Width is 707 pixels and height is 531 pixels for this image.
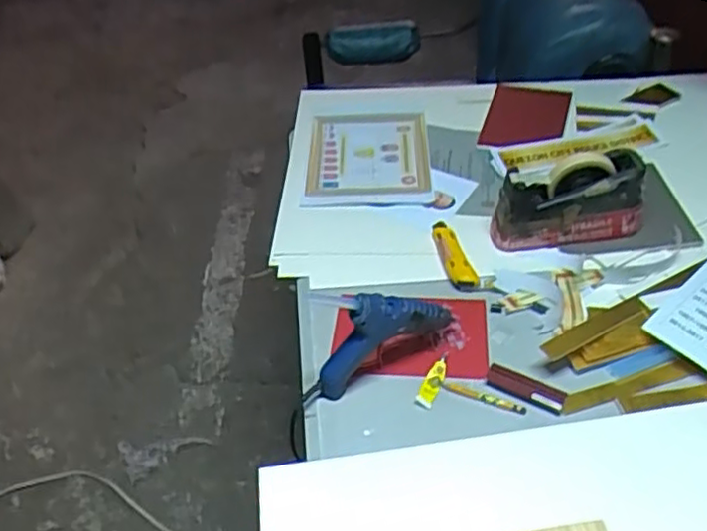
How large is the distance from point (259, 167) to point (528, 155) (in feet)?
4.58

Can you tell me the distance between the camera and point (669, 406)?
76.9cm

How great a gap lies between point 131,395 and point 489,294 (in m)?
1.11

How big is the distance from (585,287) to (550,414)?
0.24 meters

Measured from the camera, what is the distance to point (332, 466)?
73.5 cm

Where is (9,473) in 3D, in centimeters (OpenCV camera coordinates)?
(-80.7, 48.9, 162.6)

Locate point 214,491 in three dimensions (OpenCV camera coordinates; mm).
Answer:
(-313, 511, 1558)

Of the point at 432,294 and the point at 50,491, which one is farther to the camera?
the point at 50,491

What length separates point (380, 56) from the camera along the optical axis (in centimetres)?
208.3

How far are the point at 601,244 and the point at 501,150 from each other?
273 millimetres

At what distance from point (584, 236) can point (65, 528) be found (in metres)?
1.24

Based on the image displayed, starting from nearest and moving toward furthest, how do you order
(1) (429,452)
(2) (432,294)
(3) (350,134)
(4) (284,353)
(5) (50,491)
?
(1) (429,452), (2) (432,294), (3) (350,134), (5) (50,491), (4) (284,353)

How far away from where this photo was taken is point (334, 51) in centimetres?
197.5

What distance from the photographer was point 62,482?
1563mm

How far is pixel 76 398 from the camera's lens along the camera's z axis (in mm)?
1711

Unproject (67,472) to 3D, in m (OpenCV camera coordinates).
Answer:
(-0.655, 0.475, 1.583)

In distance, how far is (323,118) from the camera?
4.333ft

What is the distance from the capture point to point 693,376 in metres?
0.82

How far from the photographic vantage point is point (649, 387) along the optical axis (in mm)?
815

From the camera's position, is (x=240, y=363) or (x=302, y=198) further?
(x=240, y=363)

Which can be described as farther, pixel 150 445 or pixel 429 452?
pixel 150 445

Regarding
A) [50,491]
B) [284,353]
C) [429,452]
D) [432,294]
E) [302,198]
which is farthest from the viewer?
[284,353]

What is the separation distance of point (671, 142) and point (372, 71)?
117.1 centimetres
